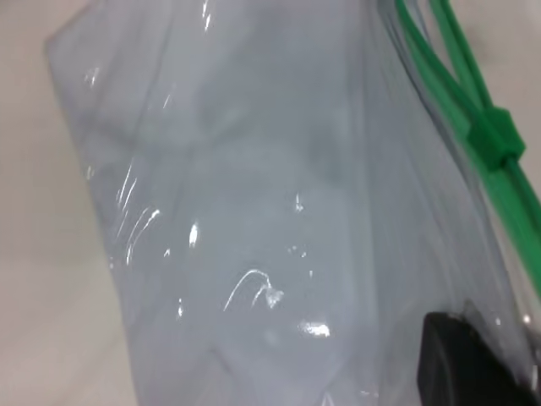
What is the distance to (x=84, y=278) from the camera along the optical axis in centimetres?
29.5

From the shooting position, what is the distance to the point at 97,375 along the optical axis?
27.7 centimetres

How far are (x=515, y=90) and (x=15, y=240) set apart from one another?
0.293m

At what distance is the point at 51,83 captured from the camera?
13.24 inches

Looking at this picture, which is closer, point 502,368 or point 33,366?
point 502,368

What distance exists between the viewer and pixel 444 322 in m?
0.116

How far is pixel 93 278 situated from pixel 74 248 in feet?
0.074

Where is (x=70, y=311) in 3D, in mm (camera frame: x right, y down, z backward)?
(-109, 58, -289)

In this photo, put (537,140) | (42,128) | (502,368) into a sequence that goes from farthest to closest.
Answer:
1. (42,128)
2. (537,140)
3. (502,368)

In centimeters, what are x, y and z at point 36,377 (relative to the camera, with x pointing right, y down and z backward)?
(-12.4, 9.2, -28.1)

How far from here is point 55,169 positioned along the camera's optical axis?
31.9cm

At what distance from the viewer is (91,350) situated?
0.921 ft

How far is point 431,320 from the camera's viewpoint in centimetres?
11.9

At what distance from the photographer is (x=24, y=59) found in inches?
13.59

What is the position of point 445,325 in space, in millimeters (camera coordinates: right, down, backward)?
(40, 26, -115)

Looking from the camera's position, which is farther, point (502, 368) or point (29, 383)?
point (29, 383)

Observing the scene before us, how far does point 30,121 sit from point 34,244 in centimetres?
8.2

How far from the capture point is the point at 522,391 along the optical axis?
11.1 cm

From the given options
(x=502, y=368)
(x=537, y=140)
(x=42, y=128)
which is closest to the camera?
(x=502, y=368)

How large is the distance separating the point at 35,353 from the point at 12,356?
1.4 cm

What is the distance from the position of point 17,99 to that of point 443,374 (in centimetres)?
32.5

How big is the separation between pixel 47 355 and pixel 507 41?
304mm

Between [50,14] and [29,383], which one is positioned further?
[50,14]
